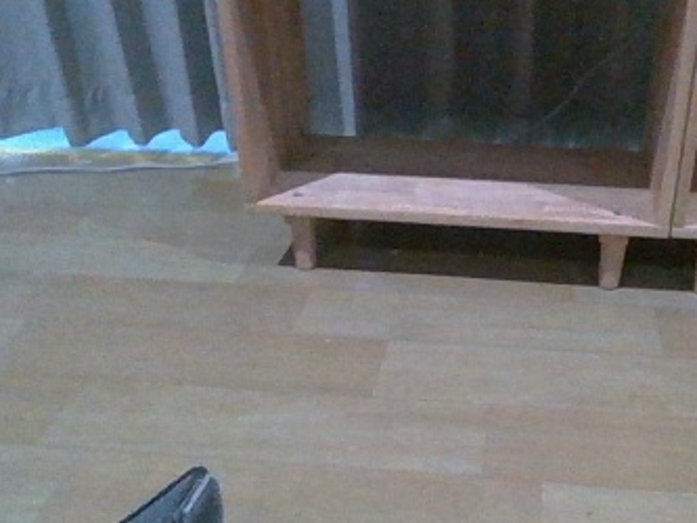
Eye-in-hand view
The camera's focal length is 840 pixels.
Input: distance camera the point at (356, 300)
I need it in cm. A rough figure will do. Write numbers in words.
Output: One hundred eighteen centimetres
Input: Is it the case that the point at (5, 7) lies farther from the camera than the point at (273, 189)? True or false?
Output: True
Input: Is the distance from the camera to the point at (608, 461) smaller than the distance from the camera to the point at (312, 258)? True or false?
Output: True
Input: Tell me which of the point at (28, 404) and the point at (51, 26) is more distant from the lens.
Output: The point at (51, 26)
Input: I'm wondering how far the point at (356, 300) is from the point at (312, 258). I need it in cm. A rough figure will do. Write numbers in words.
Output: Thirteen centimetres
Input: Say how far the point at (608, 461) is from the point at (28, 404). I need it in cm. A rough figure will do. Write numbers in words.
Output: Sixty-six centimetres
